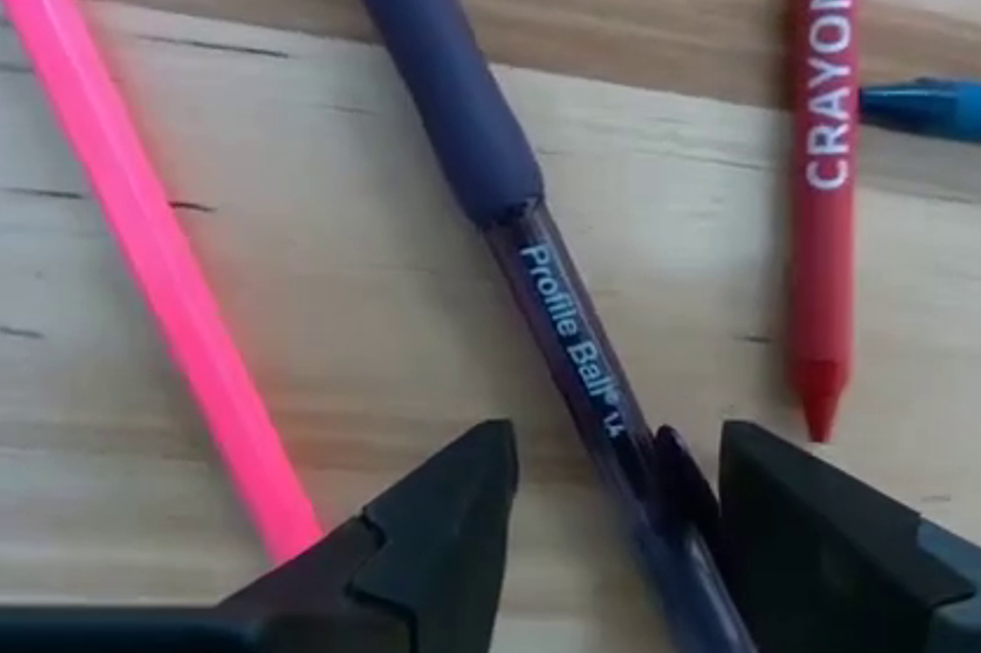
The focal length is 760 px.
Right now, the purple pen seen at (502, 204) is 4.1cm from the gripper tips.
